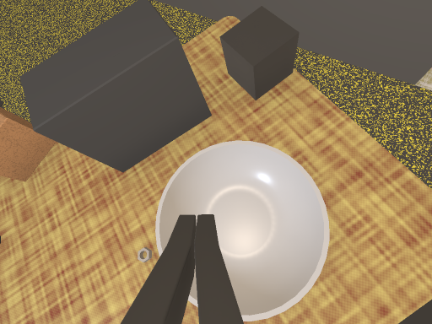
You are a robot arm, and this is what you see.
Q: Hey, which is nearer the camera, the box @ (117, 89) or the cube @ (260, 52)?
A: The box
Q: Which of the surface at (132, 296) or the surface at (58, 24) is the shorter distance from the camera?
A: The surface at (132, 296)
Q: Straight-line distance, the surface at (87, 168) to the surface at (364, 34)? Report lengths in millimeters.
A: 547 millimetres
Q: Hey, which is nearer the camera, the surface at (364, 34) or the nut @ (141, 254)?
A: The nut @ (141, 254)
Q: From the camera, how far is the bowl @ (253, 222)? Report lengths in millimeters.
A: 168 millimetres
